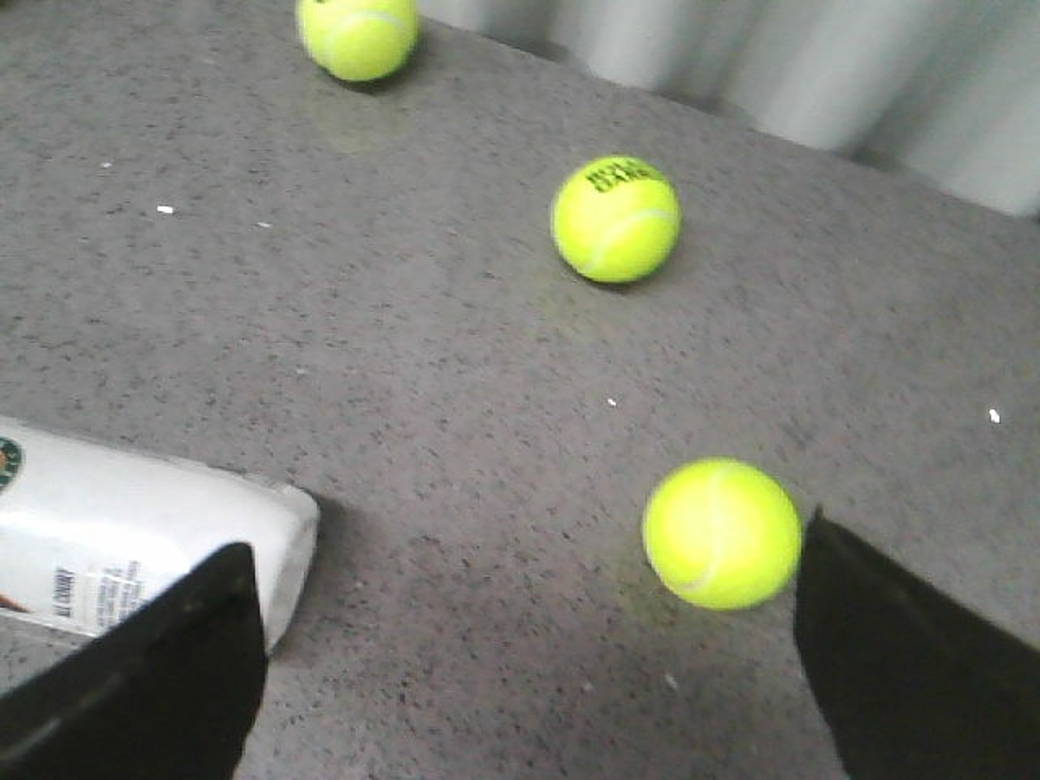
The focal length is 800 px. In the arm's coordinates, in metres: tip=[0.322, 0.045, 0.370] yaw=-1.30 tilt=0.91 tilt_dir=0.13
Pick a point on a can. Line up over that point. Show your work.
Can: at (148, 545)
Where the gripper would land: (433, 766)
Error right in the picture ≈ -0.108 m
Error up in the picture ≈ 0.064 m
Picture right, in the arm's axes = (cos(yaw), sin(yaw)) = (cos(-1.30), sin(-1.30)) = (0.267, -0.964)
Picture up, in the arm's axes = (-sin(yaw), cos(yaw)) = (0.964, 0.267)
Move = error right · picture right + error up · picture up = -0.108 · (0.267, -0.964) + 0.064 · (0.964, 0.267) = (0.033, 0.121) m
New position = tip + move = (0.322, 0.045) + (0.033, 0.121) = (0.355, 0.166) m
Distance to move = √(0.033² + 0.121²) = 0.125 m
Lined up before the move (within 0.02 m)? 0.125 ≥ 0.02, so no
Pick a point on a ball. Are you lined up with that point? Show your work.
Ball: at (723, 533)
Where the gripper would land: (433, 766)
Error right in the picture ≈ 0.114 m
Error up in the picture ≈ 0.081 m
Picture right, in the arm's axes = (cos(yaw), sin(yaw)) = (cos(-1.30), sin(-1.30)) = (0.267, -0.964)
Picture up, in the arm's axes = (-sin(yaw), cos(yaw)) = (0.964, 0.267)
Move = error right · picture right + error up · picture up = 0.114 · (0.267, -0.964) + 0.081 · (0.964, 0.267) = (0.109, -0.088) m
New position = tip + move = (0.322, 0.045) + (0.109, -0.088) = (0.431, -0.043) m
Distance to move = √(0.109² + (-0.088)²) = 0.140 m
Lined up (within 0.02 m)? 0.140 ≥ 0.02, so no
